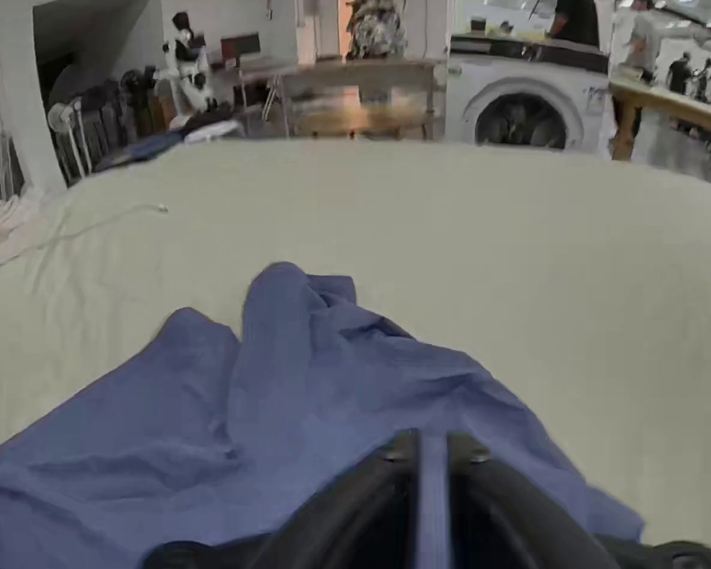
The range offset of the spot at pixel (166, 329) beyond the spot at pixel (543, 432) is 13.0 centimeters.
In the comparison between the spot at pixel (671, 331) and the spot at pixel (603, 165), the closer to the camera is the spot at pixel (671, 331).
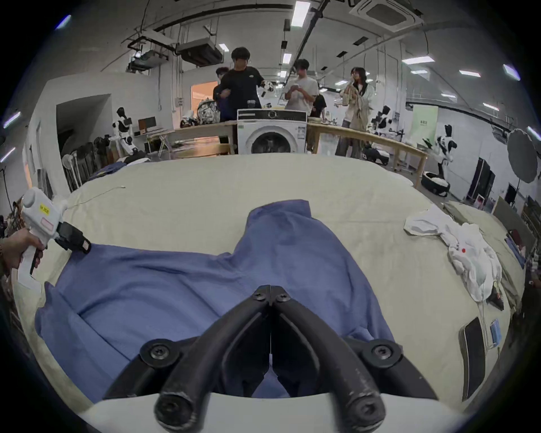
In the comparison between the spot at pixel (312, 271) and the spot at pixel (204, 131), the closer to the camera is the spot at pixel (312, 271).
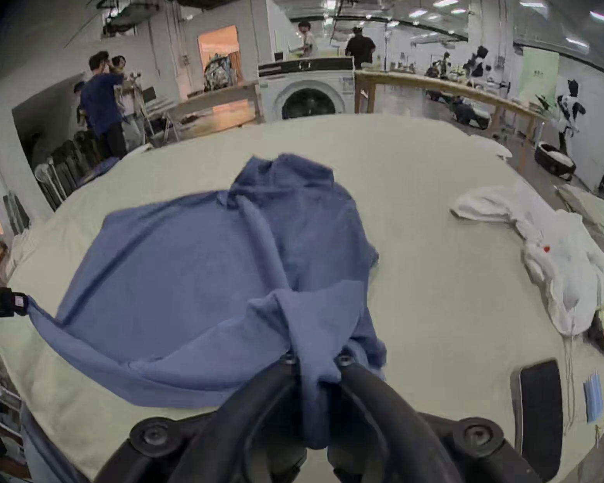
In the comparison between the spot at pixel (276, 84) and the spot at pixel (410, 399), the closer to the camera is the spot at pixel (410, 399).
